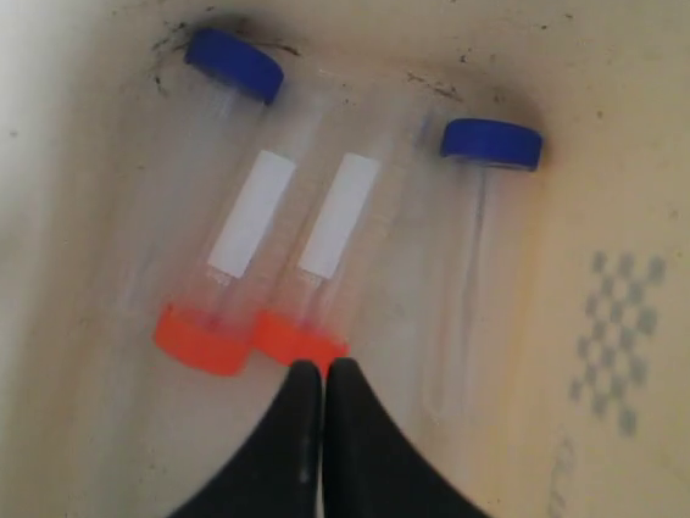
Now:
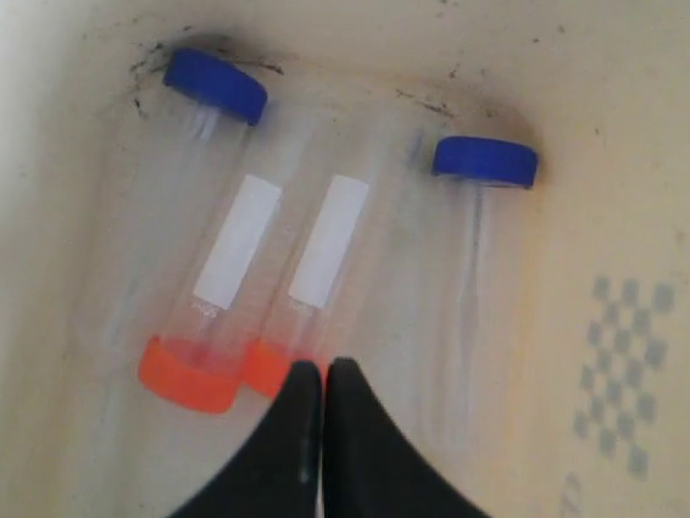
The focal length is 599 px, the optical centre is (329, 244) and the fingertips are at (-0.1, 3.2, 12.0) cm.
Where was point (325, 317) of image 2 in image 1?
[332, 288]
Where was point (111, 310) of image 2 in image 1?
[129, 276]
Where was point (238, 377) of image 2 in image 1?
[249, 342]
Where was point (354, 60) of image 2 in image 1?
[368, 43]
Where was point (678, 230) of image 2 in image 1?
[672, 209]
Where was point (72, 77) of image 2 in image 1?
[99, 52]
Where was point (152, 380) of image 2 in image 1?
[167, 344]
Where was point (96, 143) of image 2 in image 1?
[118, 117]
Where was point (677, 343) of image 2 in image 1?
[668, 311]
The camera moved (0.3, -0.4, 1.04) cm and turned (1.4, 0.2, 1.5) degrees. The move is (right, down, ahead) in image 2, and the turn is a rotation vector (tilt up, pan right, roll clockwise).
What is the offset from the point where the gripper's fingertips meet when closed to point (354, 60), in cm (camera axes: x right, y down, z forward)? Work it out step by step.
Match in image 1: (368, 43)
Lens distortion: small
Without the rotation = (368, 43) rotated by (-1.4, -0.2, -1.5) degrees = (361, 58)
Disparity in x = 361 − 354 = 7 px, too small to triangulate
Depth ≈ 20.6 cm
Right of the camera = (x − centre x) × depth ÷ focal length = (354 − 329) × 20.6 ÷ 599 = 0.9 cm
Down from the camera = (y − centre y) × depth ÷ focal length = (60 − 244) × 20.6 ÷ 599 = -6.3 cm
Offset = (right, down, depth) − fingertips = (0.9, -6.3, 20.6) − (-0.1, 3.2, 12.0) = (1.0, -9.5, 8.6) cm
Between the fingers? no
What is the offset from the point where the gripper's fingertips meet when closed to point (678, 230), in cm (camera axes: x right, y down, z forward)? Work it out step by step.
Match in image 1: (672, 209)
Lens distortion: small
Without the rotation = (672, 209) rotated by (-1.4, -0.2, -1.5) degrees = (668, 215)
Disparity in y = 215 − 230 = -15 px
Pixels from centre = 215 − 244 = -29 px
Depth = (focal length × move down − pixels from centre × move ahead) ÷ disparity = (599 × (-0.4) − (-29) × 1.04) ÷ (-15) = (-239.6 − (-30.16)) ÷ (-15) = -209.44 ÷ (-15) = 14.0 cm
Right of the camera ≈ 8.0 cm
Down from the camera ≈ -0.3 cm
Offset = (right, down, depth) − fingertips = (8.0, -0.3, 14.0) − (-0.1, 3.2, 12.0) = (8.1, -3.5, 2.0) cm
Between the fingers? no
